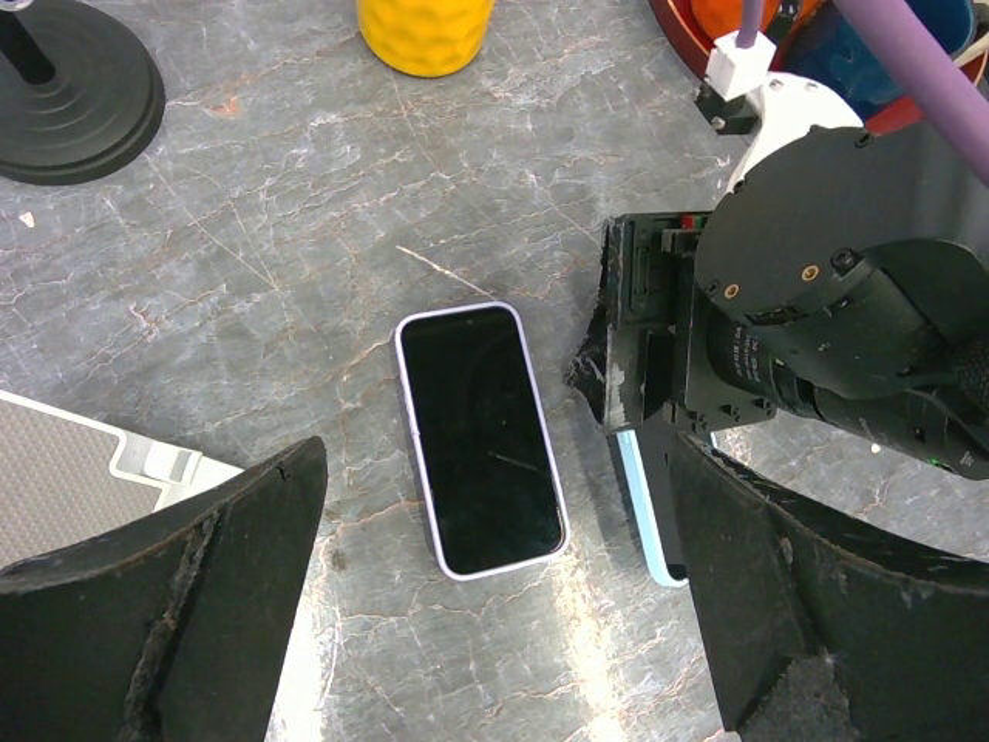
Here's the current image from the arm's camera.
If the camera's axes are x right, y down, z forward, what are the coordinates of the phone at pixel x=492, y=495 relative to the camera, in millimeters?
(-6, 68, 335)
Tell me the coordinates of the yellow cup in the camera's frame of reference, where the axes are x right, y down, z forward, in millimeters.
(-49, -200, 359)
